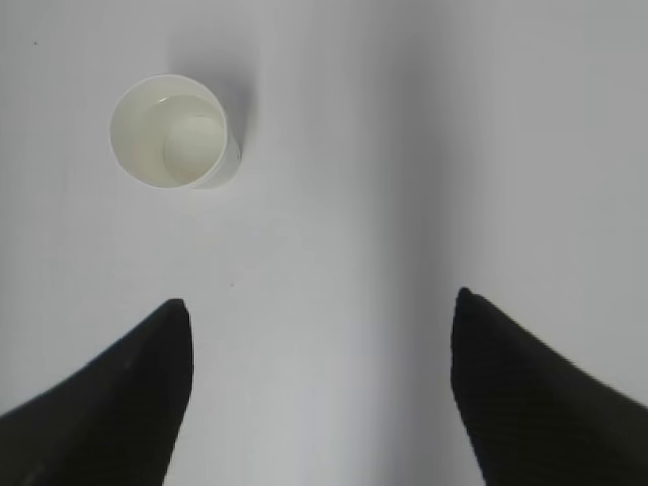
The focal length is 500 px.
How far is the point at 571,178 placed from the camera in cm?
39.4

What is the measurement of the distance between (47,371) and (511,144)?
0.411 metres

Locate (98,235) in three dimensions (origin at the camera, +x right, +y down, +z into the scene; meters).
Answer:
(-0.183, 0.009, 0.402)

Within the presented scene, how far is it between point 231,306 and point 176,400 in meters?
0.294

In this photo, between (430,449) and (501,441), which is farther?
(430,449)

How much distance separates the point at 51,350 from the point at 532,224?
0.394m

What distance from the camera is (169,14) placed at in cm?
40.9

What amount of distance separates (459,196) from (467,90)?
8.6cm

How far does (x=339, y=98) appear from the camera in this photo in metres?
0.403

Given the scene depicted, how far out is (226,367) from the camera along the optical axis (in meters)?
0.395

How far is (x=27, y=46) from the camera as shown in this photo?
0.410 m

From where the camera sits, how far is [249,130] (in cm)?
40.3

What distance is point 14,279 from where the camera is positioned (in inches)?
15.84

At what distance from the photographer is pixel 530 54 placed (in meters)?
0.400

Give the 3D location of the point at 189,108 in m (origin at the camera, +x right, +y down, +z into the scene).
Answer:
(-0.106, -0.090, 0.389)

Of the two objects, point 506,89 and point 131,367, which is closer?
point 131,367

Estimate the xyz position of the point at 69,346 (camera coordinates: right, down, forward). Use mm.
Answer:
(-205, 97, 399)

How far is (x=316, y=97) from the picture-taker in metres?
0.403

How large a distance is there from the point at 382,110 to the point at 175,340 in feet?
1.066

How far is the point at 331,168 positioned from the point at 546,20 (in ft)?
0.684
